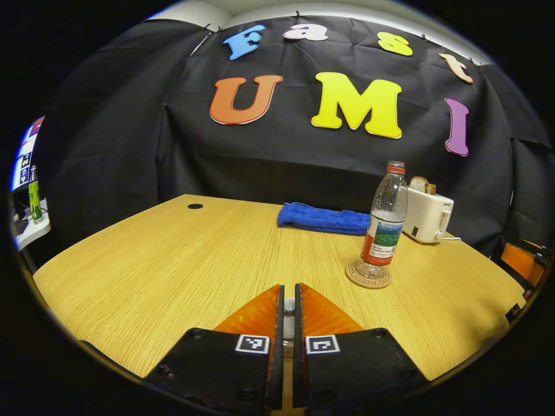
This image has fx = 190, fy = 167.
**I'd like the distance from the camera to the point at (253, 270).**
287 millimeters.

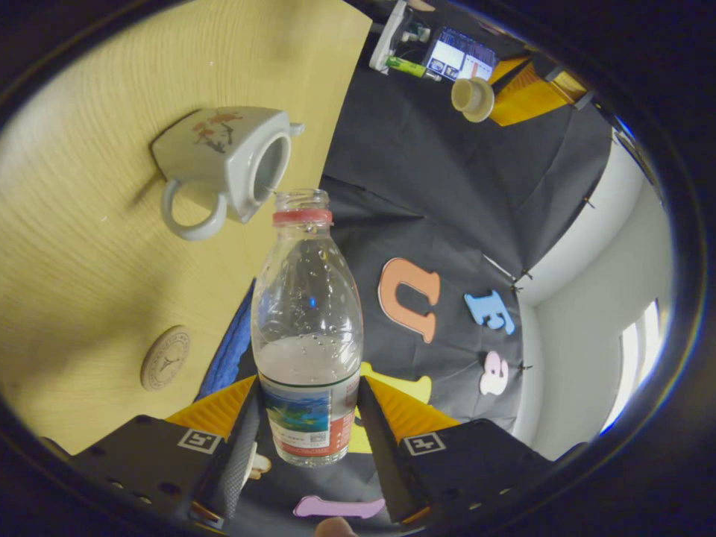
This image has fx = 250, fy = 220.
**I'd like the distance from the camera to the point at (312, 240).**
108 millimeters.

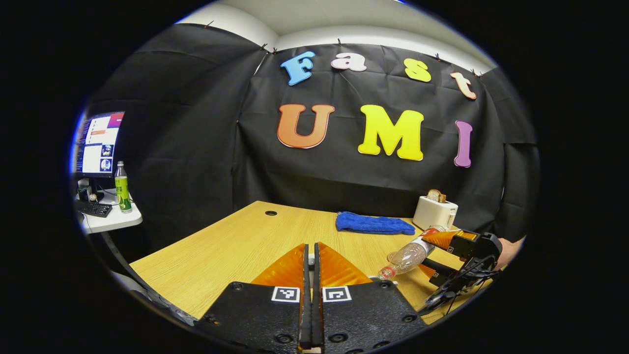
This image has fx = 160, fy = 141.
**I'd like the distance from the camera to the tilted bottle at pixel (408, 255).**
195 millimeters.

